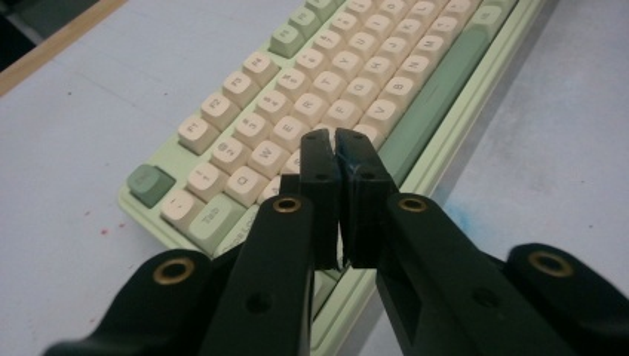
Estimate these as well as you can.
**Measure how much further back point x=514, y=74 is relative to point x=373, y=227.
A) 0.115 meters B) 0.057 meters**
A

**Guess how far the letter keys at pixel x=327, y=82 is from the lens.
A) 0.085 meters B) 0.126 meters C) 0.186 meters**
C

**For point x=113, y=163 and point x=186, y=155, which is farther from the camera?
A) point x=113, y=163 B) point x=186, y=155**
A

